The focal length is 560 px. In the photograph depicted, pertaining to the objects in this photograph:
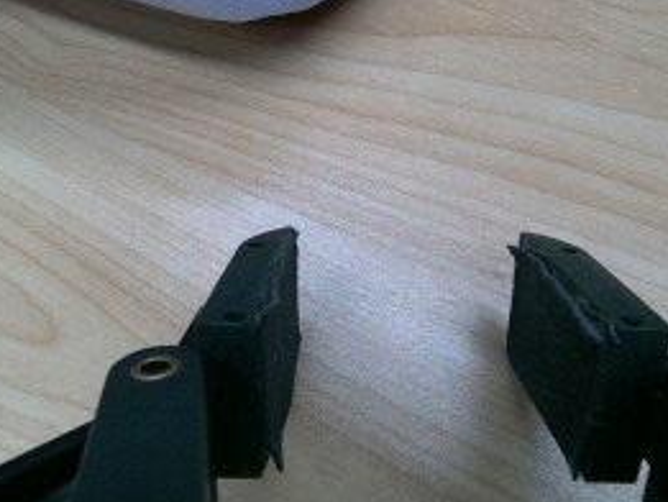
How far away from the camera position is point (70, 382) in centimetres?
10.7

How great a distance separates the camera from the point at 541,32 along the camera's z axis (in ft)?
0.506

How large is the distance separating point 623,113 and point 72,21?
5.99 inches

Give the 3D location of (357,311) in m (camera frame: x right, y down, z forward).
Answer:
(0.005, 0.012, 0.112)

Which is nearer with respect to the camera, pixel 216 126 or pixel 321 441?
pixel 321 441

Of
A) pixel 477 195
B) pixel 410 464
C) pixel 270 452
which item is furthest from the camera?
pixel 477 195

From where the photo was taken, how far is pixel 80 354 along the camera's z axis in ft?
0.361

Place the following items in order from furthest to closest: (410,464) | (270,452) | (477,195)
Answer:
(477,195) → (410,464) → (270,452)

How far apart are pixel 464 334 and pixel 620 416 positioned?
0.042 meters

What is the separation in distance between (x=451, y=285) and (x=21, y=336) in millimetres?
87

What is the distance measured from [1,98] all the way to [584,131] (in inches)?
5.82

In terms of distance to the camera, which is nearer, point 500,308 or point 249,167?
point 500,308

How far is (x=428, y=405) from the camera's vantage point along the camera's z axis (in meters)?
0.102

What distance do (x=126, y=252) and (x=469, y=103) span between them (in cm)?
9.0

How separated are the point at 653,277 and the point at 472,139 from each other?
0.051 meters

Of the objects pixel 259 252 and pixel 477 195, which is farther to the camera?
pixel 477 195

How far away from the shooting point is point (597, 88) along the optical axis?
0.467 ft

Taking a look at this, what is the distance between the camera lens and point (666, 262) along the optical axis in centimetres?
11.6

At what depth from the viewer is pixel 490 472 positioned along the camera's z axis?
3.77 inches

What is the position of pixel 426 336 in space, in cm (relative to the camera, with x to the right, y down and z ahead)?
(1.8, 1.7, 10.9)

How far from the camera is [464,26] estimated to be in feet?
0.512

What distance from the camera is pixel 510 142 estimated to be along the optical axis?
13.4cm

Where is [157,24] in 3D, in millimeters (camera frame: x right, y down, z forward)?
(-50, -64, 160)
